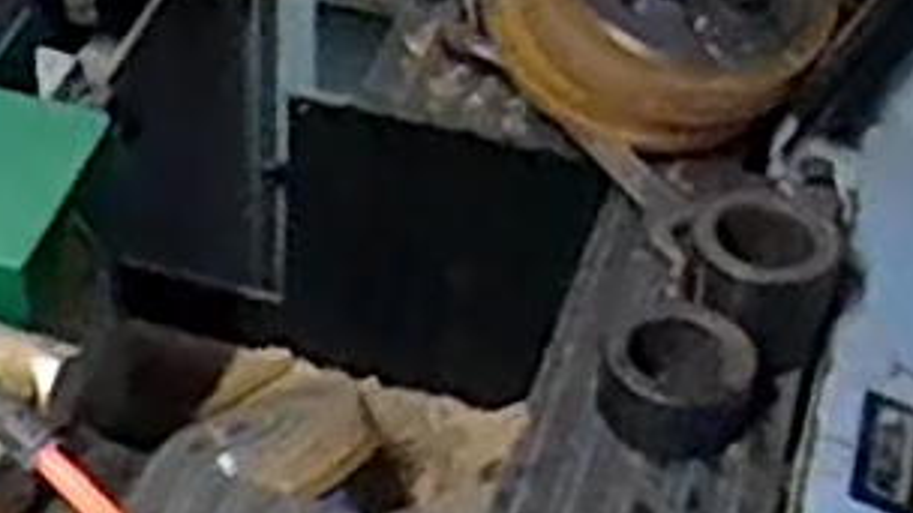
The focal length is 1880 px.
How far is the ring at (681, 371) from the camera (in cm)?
73.5
